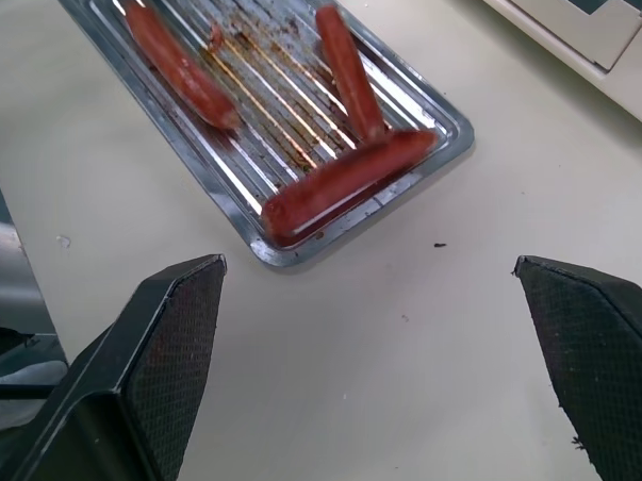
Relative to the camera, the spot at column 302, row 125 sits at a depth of 9.2 in.
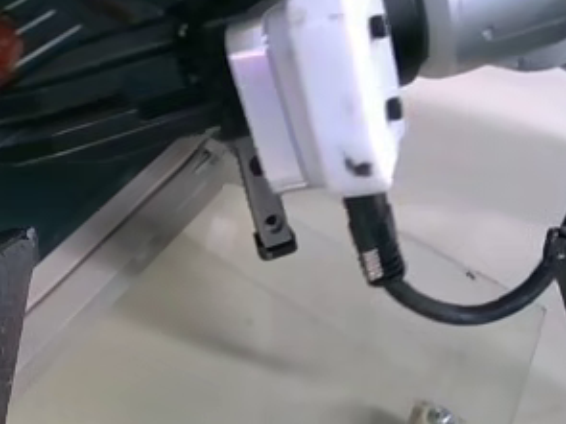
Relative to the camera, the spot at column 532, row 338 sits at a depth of 12.9 in.
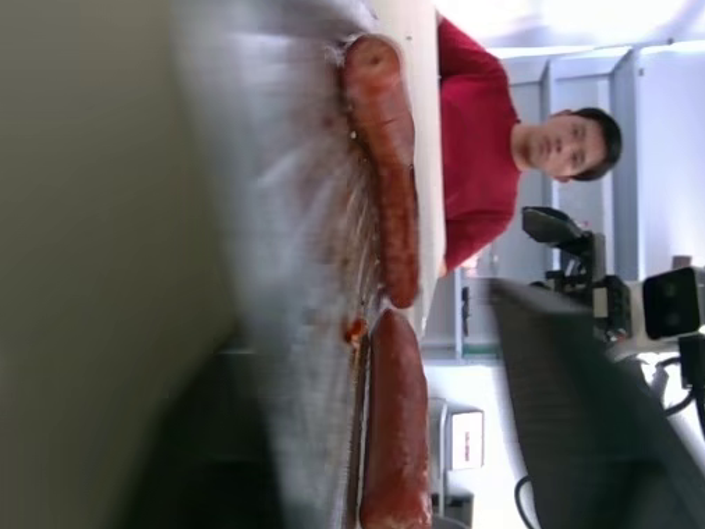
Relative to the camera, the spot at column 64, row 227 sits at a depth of 2.5 in.
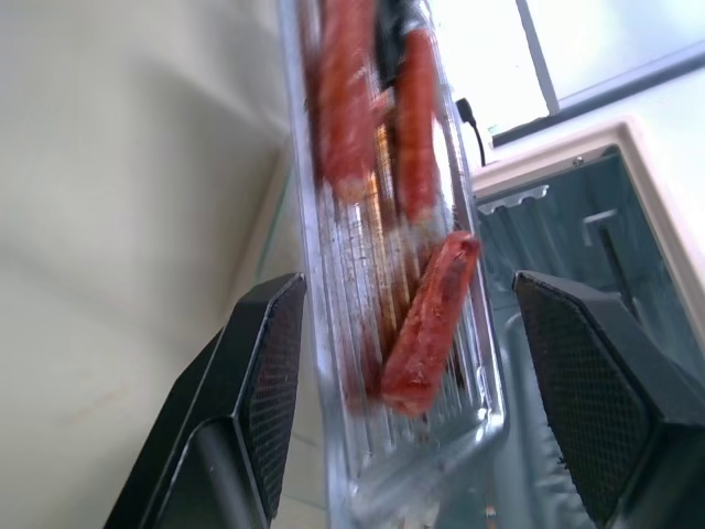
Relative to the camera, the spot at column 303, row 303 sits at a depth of 4.4 in.
